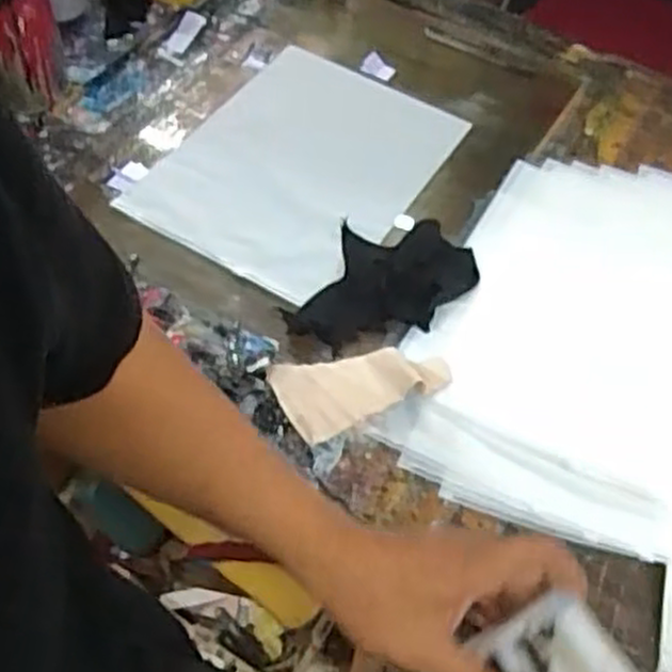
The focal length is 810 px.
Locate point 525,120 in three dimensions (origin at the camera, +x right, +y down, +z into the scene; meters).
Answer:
(0.241, -0.276, 1.005)

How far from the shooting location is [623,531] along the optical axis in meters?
0.68

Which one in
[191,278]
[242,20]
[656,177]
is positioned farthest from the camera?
[242,20]

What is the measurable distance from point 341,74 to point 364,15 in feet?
0.47

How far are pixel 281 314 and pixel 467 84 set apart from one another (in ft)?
1.47

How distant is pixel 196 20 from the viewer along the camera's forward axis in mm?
1072

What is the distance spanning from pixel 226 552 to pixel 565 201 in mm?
862

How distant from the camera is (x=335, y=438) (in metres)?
0.74

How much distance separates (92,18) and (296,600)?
97.3 cm

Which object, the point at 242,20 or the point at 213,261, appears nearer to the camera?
the point at 213,261

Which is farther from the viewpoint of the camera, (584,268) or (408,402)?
(584,268)

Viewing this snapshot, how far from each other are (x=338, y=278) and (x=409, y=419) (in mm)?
177

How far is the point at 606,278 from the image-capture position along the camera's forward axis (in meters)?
0.91

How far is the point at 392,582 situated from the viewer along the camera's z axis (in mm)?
448

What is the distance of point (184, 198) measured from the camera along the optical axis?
908mm

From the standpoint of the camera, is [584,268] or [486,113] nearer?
[584,268]

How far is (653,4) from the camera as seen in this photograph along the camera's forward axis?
148.2cm

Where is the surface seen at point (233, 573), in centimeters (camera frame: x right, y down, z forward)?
(-17.6, 40.6, 144.4)

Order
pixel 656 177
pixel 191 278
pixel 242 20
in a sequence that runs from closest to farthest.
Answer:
pixel 191 278
pixel 656 177
pixel 242 20

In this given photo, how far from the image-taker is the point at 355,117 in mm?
1013

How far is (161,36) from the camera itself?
1053mm

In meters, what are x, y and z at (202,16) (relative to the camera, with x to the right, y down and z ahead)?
(-0.180, -0.432, 1.078)

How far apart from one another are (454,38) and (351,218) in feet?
1.25
